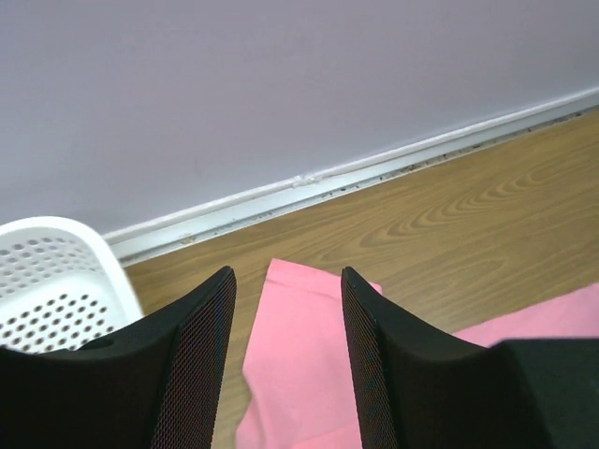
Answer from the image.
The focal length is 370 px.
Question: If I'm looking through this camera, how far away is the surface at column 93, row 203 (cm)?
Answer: 35.6 cm

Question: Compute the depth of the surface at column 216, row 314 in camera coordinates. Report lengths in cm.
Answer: 11.4 cm

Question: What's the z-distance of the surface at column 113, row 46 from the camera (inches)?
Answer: 9.5 in

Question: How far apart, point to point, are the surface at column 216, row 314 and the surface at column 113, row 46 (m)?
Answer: 0.220 m

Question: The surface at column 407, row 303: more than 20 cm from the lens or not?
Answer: yes

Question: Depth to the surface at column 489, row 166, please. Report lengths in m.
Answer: 0.455 m

